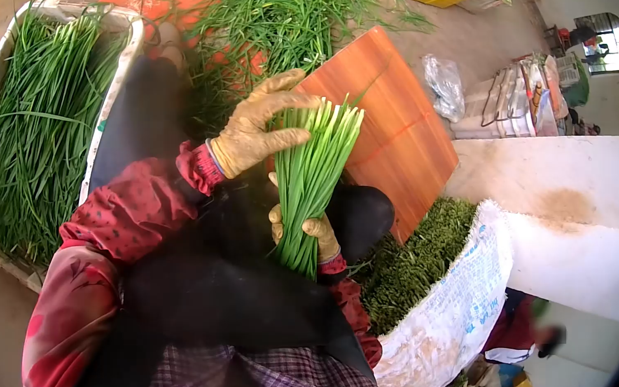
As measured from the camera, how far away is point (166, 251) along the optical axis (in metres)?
0.256

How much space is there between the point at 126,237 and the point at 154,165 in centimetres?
9.3

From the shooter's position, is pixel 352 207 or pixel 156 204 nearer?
pixel 156 204

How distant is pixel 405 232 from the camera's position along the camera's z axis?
2.381 ft

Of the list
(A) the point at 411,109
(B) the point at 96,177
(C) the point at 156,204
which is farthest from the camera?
(A) the point at 411,109

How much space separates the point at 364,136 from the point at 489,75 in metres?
1.608

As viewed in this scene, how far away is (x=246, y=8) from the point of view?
659mm

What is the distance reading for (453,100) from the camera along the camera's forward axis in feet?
3.344

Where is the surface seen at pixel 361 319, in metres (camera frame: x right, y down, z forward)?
(0.099, 0.233, 0.419)

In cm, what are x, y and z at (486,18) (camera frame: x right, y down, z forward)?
(165.7, -148.6, 143.3)

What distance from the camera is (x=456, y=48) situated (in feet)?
3.887

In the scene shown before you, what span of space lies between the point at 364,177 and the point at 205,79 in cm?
55.5

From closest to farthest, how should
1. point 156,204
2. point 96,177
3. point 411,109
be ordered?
1. point 156,204
2. point 96,177
3. point 411,109

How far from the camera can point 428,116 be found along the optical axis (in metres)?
0.690

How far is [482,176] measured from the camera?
843mm

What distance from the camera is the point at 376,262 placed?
34.52 inches

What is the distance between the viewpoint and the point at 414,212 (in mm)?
725

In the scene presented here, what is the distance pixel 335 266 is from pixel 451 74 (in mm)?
1096

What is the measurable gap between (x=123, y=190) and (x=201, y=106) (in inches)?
21.68

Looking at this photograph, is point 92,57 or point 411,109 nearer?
point 92,57

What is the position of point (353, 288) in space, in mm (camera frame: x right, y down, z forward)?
(79, 168, 423)

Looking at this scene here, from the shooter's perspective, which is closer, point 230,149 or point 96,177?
point 230,149

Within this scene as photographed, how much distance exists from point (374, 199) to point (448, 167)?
0.474 metres
